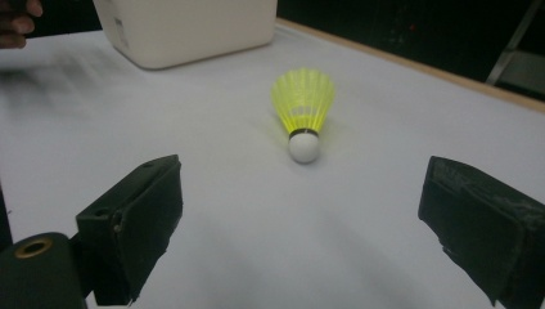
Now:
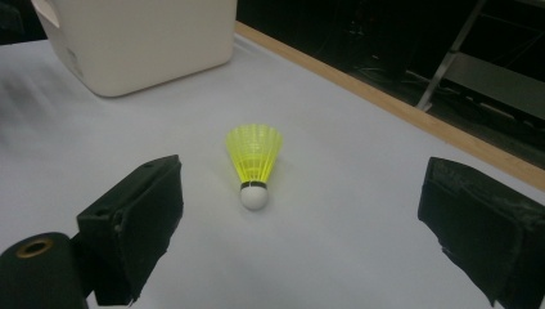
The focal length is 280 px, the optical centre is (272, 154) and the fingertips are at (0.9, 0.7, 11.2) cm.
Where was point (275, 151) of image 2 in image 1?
[328, 100]
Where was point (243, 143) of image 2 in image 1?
[291, 89]
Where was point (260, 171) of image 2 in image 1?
[311, 119]
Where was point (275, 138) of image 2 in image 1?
[327, 86]
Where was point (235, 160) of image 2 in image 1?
[282, 110]
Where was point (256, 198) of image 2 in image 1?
[307, 147]
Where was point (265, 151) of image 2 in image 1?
[316, 97]
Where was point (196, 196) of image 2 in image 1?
[239, 150]
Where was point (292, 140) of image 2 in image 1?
[343, 104]
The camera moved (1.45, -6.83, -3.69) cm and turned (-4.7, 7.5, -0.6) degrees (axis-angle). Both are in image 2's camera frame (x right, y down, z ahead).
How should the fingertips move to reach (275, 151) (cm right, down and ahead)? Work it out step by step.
In image 1: (328, 100)
Lens distortion: small
With the camera's turn undone = (328, 100) rotated by (4.7, -7.5, 0.6) degrees = (292, 77)
Disparity in y = 77 - 151 = -74 px
Pixels from centre = 77 - 154 = -77 px
Depth = (focal length · move down - pixels from centre · move ahead) / disparity = (280 · (-6.83) - (-77) · (-3.69)) / (-74) = (-1912.4 - 284.13) / (-74) = -2196.53 / (-74) = 29.7 cm
Right of the camera = (x - centre x) · depth / focal length = (275 - 272) · 29.7 / 280 = 0.3 cm
Down from the camera = (y - centre y) · depth / focal length = (151 - 154) · 29.7 / 280 = -0.3 cm
From the fingertips = (right, down, depth) - fingertips = (0.3, -0.3, 29.7) - (0.9, 0.7, 11.2) = (-0.6, -1.0, 18.5) cm
Between the fingers? no
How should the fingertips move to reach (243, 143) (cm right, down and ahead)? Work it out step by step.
In image 1: (291, 89)
Lens distortion: small
With the camera's turn undone = (291, 89) rotated by (4.7, -7.5, 0.6) degrees = (255, 64)
Disparity in y = 64 - 143 = -79 px
Pixels from centre = 64 - 154 = -90 px
Depth = (focal length · move down - pixels from centre · move ahead) / disparity = (280 · (-6.83) - (-90) · (-3.69)) / (-79) = (-1912.4 - 332.1) / (-79) = -2244.5 / (-79) = 28.4 cm
Right of the camera = (x - centre x) · depth / focal length = (243 - 272) · 28.4 / 280 = -2.9 cm
Down from the camera = (y - centre y) · depth / focal length = (143 - 154) · 28.4 / 280 = -1.1 cm
From the fingertips = (right, down, depth) - fingertips = (-2.9, -1.1, 28.4) - (0.9, 0.7, 11.2) = (-3.8, -1.8, 17.2) cm
Between the fingers? no
